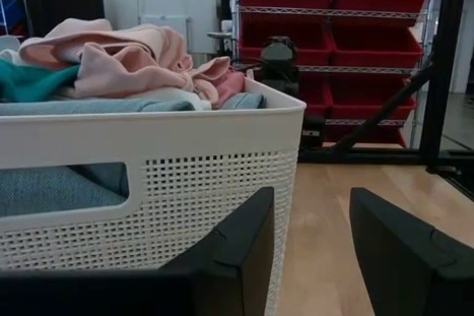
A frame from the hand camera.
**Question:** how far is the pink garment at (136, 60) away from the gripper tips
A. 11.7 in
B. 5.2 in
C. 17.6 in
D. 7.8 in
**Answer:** D

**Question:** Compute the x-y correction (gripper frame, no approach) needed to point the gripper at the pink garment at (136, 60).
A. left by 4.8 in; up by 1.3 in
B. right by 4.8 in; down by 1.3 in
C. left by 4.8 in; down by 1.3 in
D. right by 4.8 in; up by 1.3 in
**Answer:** A

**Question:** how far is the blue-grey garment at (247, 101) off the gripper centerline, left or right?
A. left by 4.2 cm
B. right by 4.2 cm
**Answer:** A

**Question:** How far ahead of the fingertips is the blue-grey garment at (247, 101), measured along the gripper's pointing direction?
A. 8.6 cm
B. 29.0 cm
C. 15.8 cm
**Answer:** C

